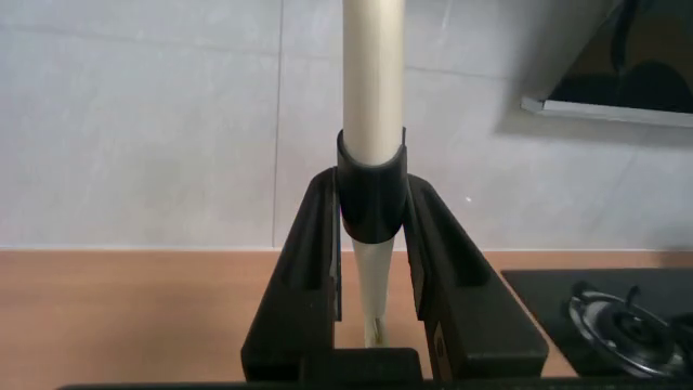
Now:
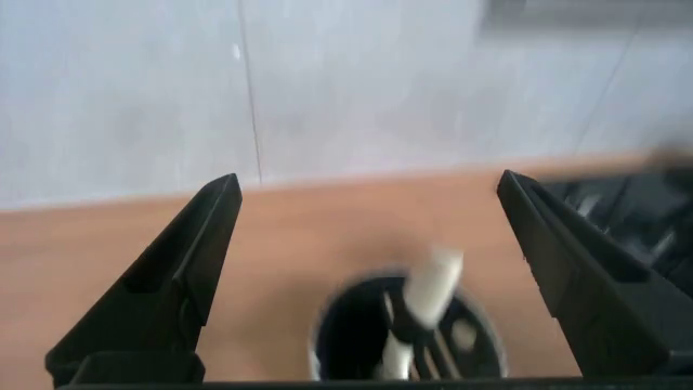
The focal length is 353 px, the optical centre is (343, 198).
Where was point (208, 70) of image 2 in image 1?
[239, 141]
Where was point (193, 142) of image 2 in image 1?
[214, 202]
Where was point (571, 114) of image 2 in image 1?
[580, 208]
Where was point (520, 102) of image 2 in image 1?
[531, 193]
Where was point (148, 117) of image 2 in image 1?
[177, 176]
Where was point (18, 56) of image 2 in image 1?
[72, 115]
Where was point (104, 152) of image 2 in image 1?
[129, 203]
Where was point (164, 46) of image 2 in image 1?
[203, 116]
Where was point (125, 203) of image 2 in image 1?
[139, 255]
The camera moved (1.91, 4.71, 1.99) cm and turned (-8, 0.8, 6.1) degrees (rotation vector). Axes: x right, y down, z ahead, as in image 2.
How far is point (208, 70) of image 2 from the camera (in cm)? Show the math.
Match in image 1: (239, 141)
Lens distortion: small
Without the rotation = (239, 141) rotated by (8, -0.8, -6.1) degrees = (222, 101)
Disparity in y = 101 - 70 = 31 px
Pixels from centre = 101 - 198 = -97 px
Depth = (focal length * move down - pixels from centre * move ahead) / disparity = (353 * 4.71 - (-97) * 1.99) / 31 = (1662.63 - (-193.03)) / 31 = 1855.66 / 31 = 59.9 cm
